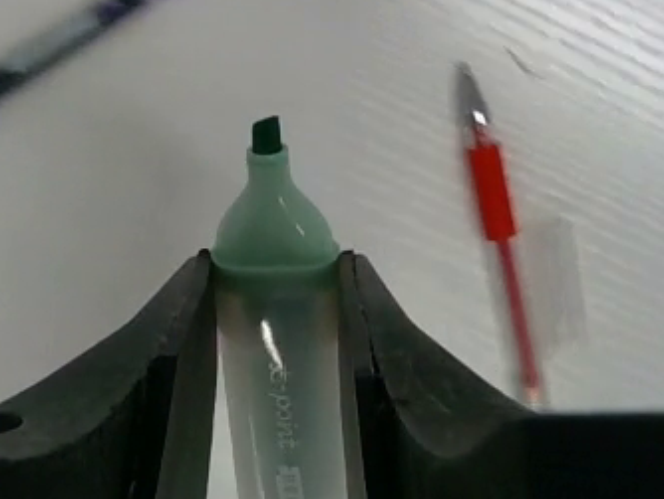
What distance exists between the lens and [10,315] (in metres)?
0.263

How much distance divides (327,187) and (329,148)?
0.041ft

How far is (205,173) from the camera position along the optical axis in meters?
0.247

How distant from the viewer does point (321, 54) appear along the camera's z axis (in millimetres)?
235

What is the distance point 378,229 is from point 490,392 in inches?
6.48

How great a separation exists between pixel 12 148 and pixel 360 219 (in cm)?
11.4

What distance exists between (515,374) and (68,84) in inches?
6.66

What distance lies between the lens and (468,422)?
74 millimetres

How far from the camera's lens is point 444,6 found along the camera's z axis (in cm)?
23.0

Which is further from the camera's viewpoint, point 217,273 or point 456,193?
point 456,193

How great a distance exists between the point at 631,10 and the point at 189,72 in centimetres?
13.3

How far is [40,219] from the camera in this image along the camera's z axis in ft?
0.832

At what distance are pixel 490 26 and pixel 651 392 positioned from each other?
0.127 metres

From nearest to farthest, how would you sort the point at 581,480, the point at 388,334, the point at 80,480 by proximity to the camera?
the point at 581,480 < the point at 80,480 < the point at 388,334

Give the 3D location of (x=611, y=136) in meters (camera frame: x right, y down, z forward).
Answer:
(0.084, -0.034, 0.237)

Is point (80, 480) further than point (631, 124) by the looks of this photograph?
No

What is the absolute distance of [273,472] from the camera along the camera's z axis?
0.160 meters

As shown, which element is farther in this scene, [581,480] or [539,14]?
[539,14]

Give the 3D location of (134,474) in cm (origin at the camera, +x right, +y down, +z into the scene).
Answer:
(-1.9, 2.1, 7.6)

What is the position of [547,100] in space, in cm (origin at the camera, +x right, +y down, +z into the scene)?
(6.5, -4.5, 23.5)

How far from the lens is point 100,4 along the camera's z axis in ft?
0.750

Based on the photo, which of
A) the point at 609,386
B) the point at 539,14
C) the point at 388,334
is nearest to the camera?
the point at 388,334

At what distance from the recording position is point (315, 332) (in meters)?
0.144
